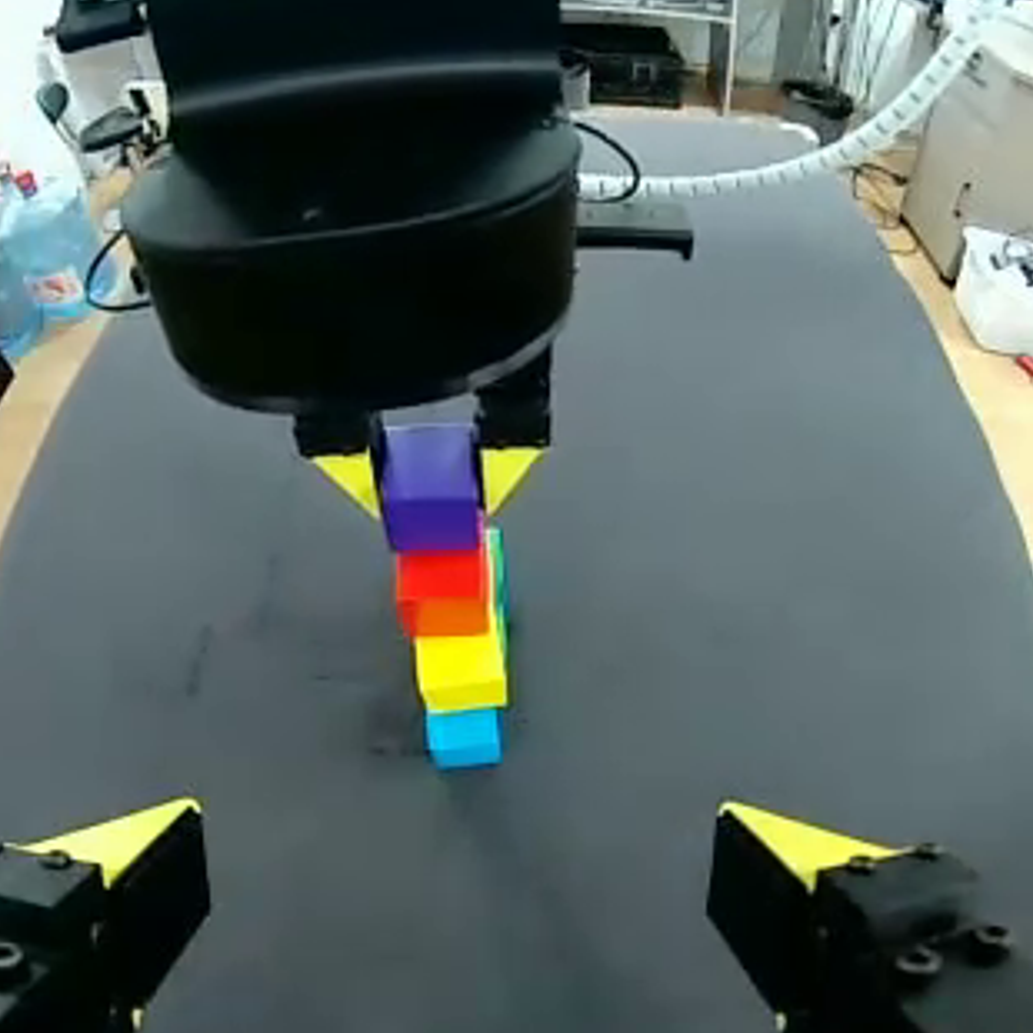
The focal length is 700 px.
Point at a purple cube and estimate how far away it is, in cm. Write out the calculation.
Pixel: (428, 478)
Edge pixels: (431, 424), (431, 551)
Span in pixels = 551 - 424 = 127 px
True span ≈ 4.2 cm
Distance from the camera = focal length × true span / span in pixels = 700 × 4.2 / 127 = 23.1 cm
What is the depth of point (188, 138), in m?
0.10
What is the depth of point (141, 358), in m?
0.50
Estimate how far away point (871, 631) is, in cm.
32.7
